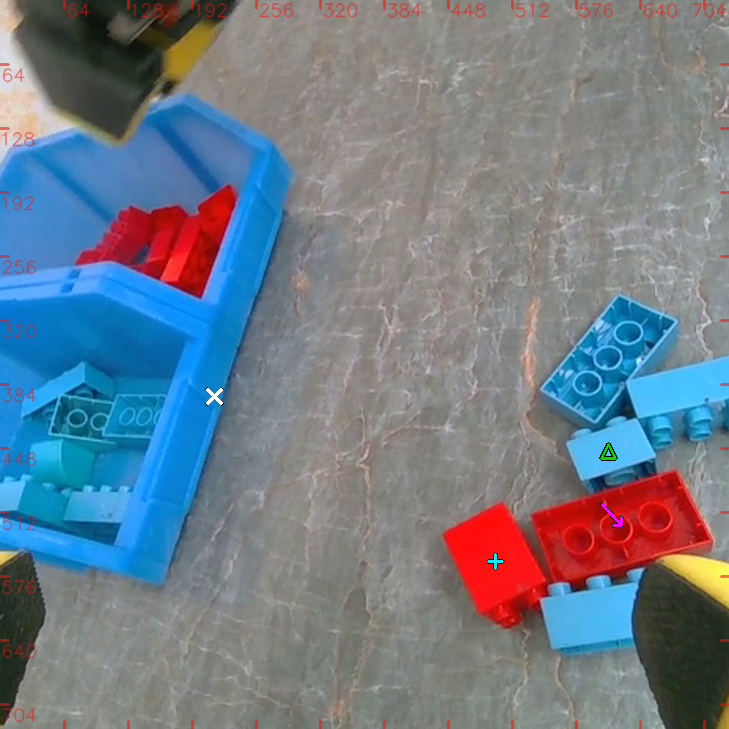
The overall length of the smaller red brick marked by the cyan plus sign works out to 0.048 meters.
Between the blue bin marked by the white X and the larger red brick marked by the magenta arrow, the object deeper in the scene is the blue bin.
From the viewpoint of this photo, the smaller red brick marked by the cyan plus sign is 0.264 meters away.
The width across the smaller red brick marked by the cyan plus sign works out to 0.032 meters.
